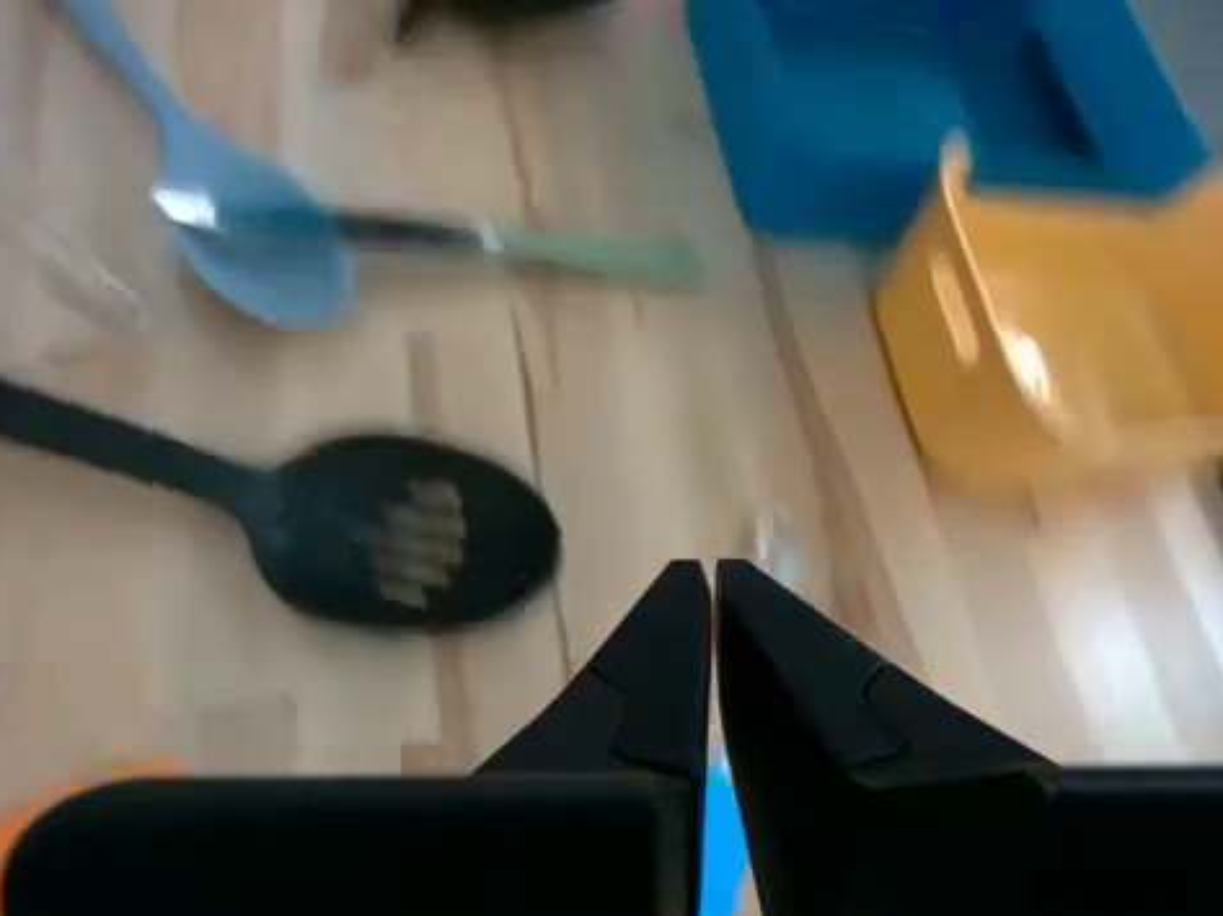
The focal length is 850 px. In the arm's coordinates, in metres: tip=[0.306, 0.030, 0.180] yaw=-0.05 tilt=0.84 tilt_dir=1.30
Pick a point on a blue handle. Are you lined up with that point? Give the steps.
Blue handle: pixel (146, 86)
Going straight down, the gripper lands at: (534, 762)
Gap right in the picture ≈ -0.169 m
Gap up in the picture ≈ 0.239 m
Picture right, in the arm's axes = (cos(yaw), sin(yaw)) = (cos(-0.05), sin(-0.05)) = (0.999, -0.050)
Picture up, in the arm's axes = (-sin(yaw), cos(yaw)) = (0.050, 0.999)
Move = gap right * picture right + gap up * picture up = -0.169 * (0.999, -0.050) + 0.239 * (0.050, 0.999) = (-0.157, 0.247) m
Goal = tip + move = (0.306, 0.030) + (-0.157, 0.247) = (0.149, 0.277) m
Distance to move = sqrt((-0.157)^2 + 0.247^2) = 0.293 m
Lined up (within 0.02 m)? 0.293 >= 0.02, so no
